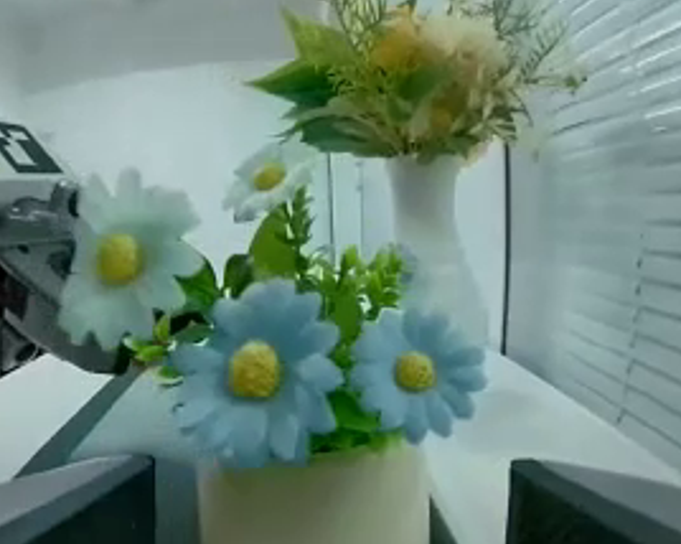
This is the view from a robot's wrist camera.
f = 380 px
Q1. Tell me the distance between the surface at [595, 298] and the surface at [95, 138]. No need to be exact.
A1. about 3.3 m

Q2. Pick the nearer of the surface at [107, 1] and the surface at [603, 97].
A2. the surface at [603, 97]

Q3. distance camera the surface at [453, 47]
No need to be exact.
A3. about 0.2 m

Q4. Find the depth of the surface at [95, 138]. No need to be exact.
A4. about 2.6 m

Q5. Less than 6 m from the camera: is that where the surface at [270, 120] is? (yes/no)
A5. yes

